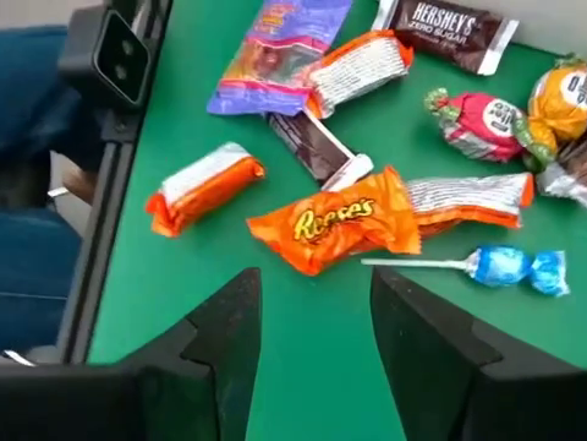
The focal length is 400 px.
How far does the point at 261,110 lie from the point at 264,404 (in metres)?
0.16

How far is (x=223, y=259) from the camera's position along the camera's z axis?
0.23 metres

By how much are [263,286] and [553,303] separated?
0.476 ft

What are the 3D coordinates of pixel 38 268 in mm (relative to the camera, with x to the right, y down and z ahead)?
(-290, 55, 437)

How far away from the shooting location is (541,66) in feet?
0.76

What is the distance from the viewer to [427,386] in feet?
0.25

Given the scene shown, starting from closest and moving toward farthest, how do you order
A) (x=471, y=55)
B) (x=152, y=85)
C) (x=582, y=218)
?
(x=582, y=218)
(x=471, y=55)
(x=152, y=85)

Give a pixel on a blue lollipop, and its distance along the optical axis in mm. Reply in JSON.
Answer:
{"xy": [509, 266], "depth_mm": 190}

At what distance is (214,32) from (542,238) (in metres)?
0.24

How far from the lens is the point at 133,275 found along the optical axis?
0.759 feet

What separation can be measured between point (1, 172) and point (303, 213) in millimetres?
499

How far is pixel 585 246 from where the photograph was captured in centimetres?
20.3

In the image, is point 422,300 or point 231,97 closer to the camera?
point 422,300

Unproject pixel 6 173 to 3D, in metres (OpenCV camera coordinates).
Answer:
(-0.386, -0.063, 0.515)

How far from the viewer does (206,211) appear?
0.732ft

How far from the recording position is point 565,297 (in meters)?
0.20

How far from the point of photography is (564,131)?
19.9 centimetres

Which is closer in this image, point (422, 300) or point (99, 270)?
point (422, 300)
